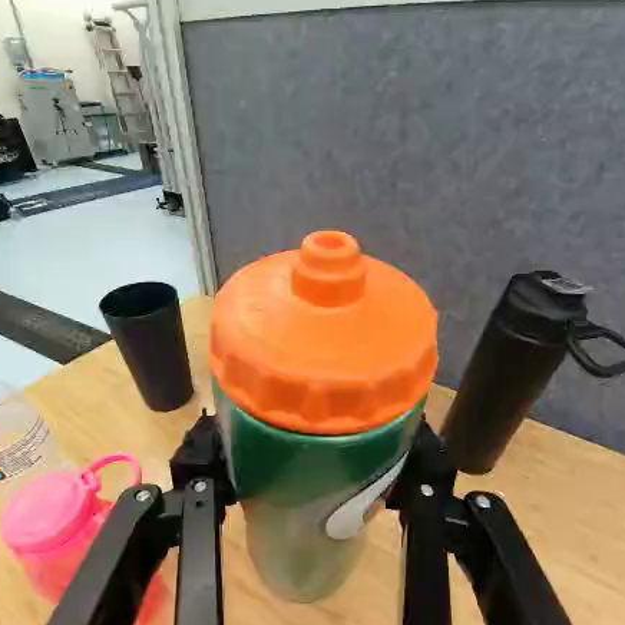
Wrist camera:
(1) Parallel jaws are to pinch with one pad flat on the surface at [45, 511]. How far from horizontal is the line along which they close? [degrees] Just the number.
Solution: 89
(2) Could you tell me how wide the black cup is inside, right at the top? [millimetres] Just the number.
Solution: 83
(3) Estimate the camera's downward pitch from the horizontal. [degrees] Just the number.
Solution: 33
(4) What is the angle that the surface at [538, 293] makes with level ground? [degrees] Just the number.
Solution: 44
